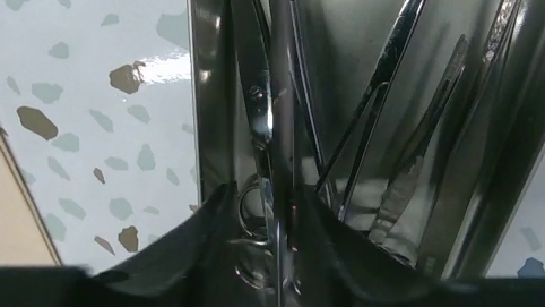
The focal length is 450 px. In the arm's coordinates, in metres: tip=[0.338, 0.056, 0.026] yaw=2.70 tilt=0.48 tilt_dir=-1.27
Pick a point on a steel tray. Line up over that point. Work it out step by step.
Steel tray: at (204, 32)
Where the gripper would land: (266, 191)
Error right in the image ≈ -0.024 m
Error up in the image ≈ 0.049 m
Image right, in the arm's axes = (cos(yaw), sin(yaw)) = (cos(2.70), sin(2.70)) = (-0.904, 0.427)
Image up, in the arm's axes = (-sin(yaw), cos(yaw)) = (-0.427, -0.904)
Move = error right · image right + error up · image up = -0.024 · (-0.904, 0.427) + 0.049 · (-0.427, -0.904) = (0.001, -0.055) m
Target = tip + move = (0.338, 0.056) + (0.001, -0.055) = (0.339, 0.001) m
Length of the move = √(0.001² + (-0.055)²) = 0.055 m
Lined up before the move (within 0.02 m)? 0.055 ≥ 0.02, so no
